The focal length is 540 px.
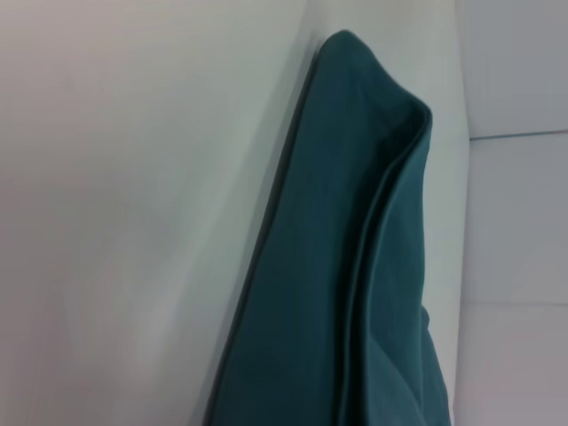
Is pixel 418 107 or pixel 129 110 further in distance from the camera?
pixel 418 107

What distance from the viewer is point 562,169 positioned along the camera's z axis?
41.23 inches

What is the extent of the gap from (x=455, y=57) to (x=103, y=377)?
36.26 inches

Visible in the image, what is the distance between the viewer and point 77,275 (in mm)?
131

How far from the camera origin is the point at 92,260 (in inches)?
5.32

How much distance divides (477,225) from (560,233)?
0.455 ft

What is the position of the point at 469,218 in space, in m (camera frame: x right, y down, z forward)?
(0.370, 0.004, 1.054)

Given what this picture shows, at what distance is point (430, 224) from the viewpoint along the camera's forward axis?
25.85 inches

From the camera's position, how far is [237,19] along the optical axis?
0.21 meters

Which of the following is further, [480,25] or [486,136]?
[486,136]

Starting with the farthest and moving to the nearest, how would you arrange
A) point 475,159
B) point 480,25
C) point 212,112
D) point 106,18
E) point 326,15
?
point 475,159 > point 480,25 > point 326,15 > point 212,112 > point 106,18

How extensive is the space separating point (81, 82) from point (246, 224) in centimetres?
9.4

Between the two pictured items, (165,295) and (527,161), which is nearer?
(165,295)

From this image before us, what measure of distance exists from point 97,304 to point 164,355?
0.03m

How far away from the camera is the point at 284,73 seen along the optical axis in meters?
0.25

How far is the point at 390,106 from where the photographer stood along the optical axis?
28.4cm

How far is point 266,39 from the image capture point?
235mm

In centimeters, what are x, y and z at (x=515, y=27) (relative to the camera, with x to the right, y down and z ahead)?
(40.4, -32.4, 93.1)

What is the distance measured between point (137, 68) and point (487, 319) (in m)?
0.89

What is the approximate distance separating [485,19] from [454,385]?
614 millimetres

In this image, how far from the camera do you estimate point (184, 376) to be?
0.17 metres

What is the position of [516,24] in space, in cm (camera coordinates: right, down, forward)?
(40.4, -32.7, 92.7)

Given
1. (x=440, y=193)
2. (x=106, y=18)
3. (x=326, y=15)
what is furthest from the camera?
(x=440, y=193)
